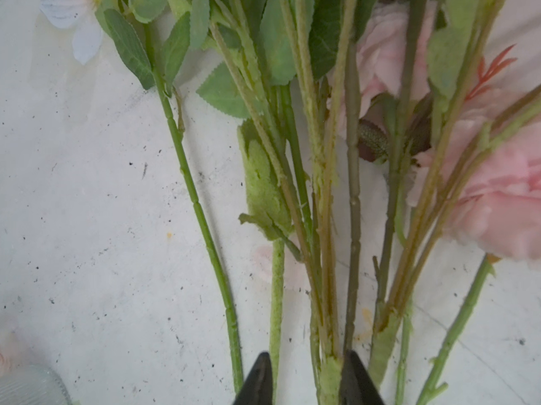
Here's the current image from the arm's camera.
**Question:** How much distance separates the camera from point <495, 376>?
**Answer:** 5.1in

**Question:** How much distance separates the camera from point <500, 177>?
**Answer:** 3.5in

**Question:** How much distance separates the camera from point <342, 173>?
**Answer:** 6.5in

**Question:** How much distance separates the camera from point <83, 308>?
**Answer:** 9.7in

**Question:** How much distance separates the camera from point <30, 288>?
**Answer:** 10.7in

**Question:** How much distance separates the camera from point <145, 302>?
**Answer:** 8.7in

